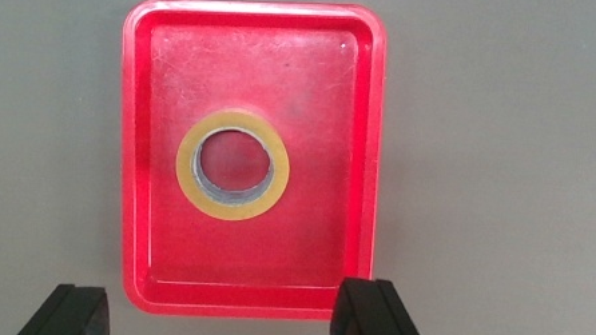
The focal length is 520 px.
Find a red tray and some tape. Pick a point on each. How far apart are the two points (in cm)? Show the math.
Red tray: at (251, 99), depth ≈ 55.5 cm
Tape: at (219, 203), depth ≈ 52.3 cm
Gap in the image plane ≈ 11.2 cm
Depth gap = 55.5 − 52.3 = 3.2 cm
Straight-line distance = √(gap in the image plane² + depth gap²) = √(11.2² + 3.2²) = 11.6 cm
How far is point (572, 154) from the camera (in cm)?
55.8
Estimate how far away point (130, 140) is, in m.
0.539
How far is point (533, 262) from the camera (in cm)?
57.4
